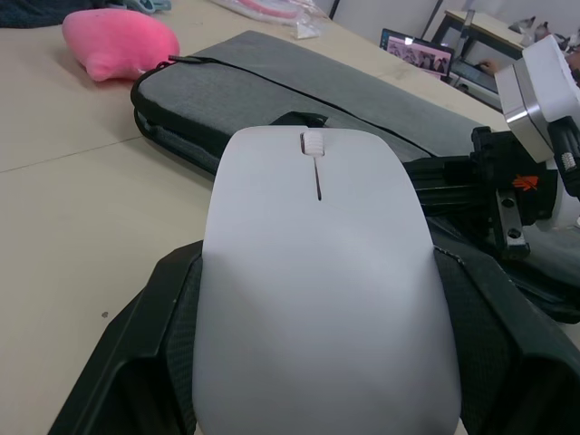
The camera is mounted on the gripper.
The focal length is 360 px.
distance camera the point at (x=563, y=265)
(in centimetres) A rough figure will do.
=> Somewhere near 21cm.
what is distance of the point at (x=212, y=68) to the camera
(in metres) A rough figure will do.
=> That's 0.29m.
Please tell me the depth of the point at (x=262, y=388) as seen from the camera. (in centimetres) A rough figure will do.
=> About 7cm from the camera.
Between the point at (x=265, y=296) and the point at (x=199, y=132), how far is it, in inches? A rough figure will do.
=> It comes to 8in.
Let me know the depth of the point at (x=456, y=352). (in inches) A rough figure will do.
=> 3in or so.
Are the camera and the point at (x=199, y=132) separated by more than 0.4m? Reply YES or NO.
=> NO
